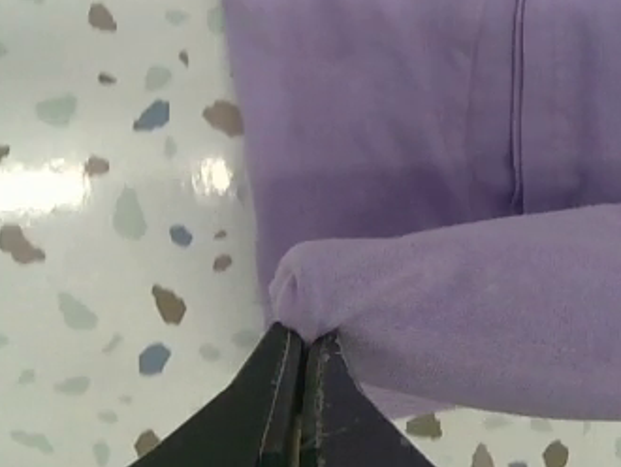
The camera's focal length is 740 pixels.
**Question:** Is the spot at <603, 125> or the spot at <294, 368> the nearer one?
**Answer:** spot at <294, 368>

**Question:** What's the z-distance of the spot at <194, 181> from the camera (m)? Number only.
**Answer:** 0.293

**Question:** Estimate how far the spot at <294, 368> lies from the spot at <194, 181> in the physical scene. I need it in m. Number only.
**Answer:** 0.187

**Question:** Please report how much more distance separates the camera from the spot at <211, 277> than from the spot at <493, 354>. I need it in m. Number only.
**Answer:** 0.158

